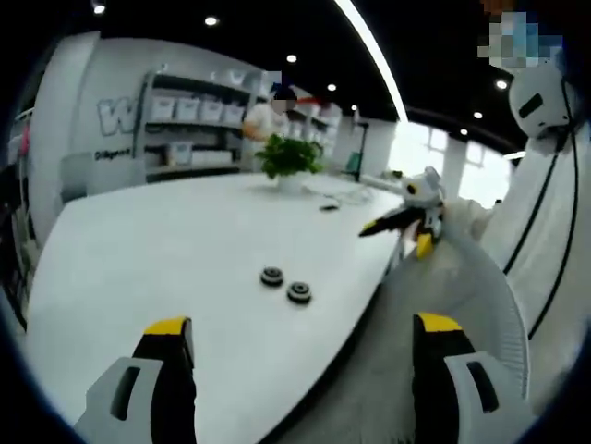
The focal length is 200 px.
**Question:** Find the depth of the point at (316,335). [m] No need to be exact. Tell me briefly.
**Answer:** Around 0.25 meters.

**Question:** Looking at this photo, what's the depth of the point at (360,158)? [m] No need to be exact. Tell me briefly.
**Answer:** I'd say 2.10 meters.

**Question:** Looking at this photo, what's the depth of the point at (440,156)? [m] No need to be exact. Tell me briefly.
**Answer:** 3.80 meters.

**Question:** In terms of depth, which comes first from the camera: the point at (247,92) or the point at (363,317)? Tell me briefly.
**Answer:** The point at (363,317) is closer.

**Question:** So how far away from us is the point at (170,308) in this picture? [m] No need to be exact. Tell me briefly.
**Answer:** 0.23 meters or so.

